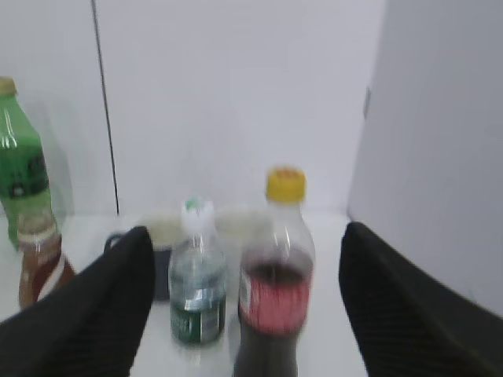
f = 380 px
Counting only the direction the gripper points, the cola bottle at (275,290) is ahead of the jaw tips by 135 mm.
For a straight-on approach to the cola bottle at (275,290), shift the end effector 22 mm right and 133 mm down.
